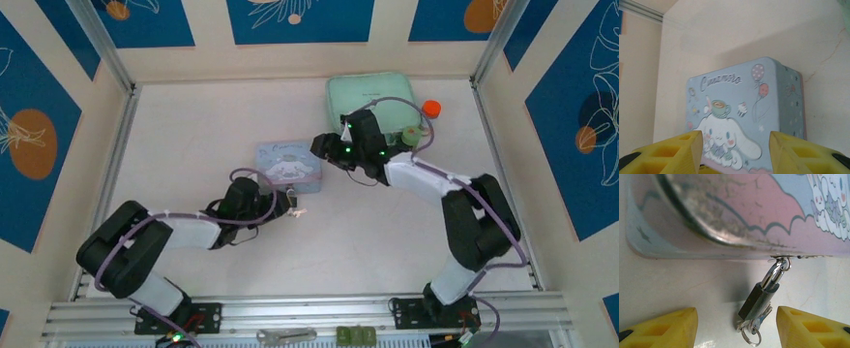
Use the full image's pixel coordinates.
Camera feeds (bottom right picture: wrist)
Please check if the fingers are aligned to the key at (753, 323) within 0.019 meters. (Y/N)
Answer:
N.
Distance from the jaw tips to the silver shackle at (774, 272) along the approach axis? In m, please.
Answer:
0.013 meters.
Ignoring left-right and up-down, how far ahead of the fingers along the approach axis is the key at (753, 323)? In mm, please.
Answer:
16 millimeters.
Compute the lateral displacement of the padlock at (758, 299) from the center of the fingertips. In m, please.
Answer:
Right by 0.015 meters.
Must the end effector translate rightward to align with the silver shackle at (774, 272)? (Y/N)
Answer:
Y.
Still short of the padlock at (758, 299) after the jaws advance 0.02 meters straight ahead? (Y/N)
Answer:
N.
